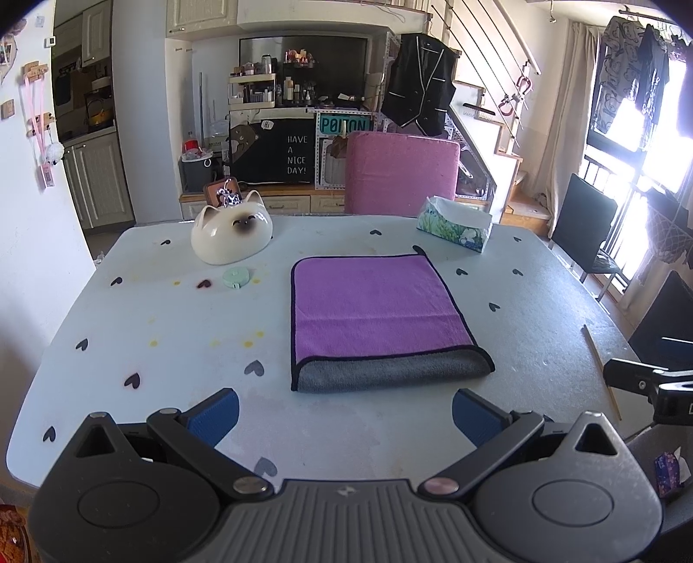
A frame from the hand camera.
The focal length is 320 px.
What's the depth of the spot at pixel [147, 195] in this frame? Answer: Roughly 1983mm
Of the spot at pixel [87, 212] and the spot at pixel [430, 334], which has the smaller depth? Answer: The spot at pixel [430, 334]
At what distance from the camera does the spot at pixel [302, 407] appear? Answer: Roughly 399mm
